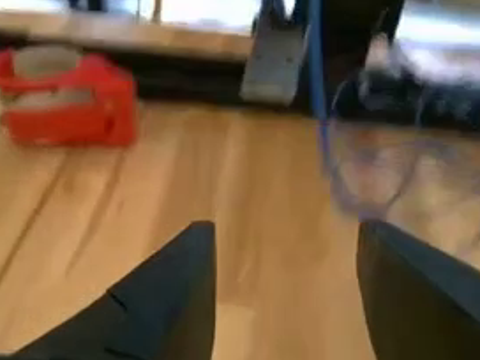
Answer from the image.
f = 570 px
Query: Would a ruler show the red tape dispenser as wider than 6 centimeters? Return a boolean.
Result: True
